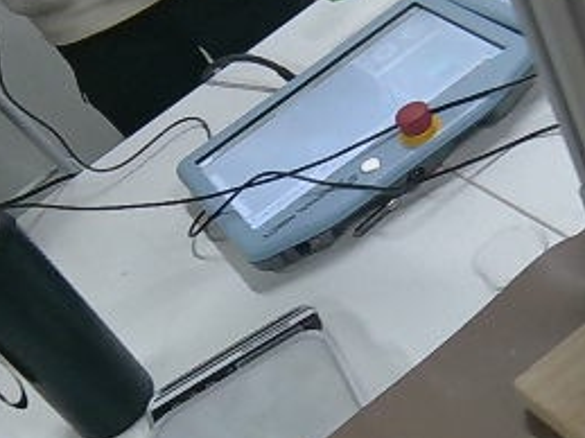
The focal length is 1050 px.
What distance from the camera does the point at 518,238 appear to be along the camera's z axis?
74.8cm

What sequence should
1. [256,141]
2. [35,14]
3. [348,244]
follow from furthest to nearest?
[35,14]
[256,141]
[348,244]

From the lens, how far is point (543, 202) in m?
0.765

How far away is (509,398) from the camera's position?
493mm

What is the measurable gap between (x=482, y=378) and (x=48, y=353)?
0.351 metres

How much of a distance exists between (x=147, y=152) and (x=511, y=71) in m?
0.430

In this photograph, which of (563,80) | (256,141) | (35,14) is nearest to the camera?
(563,80)

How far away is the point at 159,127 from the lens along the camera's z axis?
3.805 feet

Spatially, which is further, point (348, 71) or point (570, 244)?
point (348, 71)

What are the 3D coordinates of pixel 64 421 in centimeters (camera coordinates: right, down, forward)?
(-18.1, 16.1, 83.8)

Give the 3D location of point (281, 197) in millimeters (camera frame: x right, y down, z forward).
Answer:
(-9, -17, 878)

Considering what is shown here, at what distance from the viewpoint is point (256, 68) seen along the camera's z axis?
1.136 metres

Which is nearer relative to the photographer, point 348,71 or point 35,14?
point 348,71

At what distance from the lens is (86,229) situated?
1063 millimetres

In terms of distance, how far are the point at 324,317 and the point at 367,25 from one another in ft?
1.174

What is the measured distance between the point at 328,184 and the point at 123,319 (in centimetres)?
21.5

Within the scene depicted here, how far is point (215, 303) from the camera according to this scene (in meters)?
0.863

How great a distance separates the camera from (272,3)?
4.787 ft

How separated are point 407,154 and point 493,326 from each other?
1.057 feet

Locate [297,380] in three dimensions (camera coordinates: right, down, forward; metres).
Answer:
(0.003, 0.106, 0.687)

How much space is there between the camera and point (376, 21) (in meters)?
1.029

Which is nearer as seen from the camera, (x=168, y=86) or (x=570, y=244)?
(x=570, y=244)

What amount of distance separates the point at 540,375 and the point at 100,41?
3.567ft
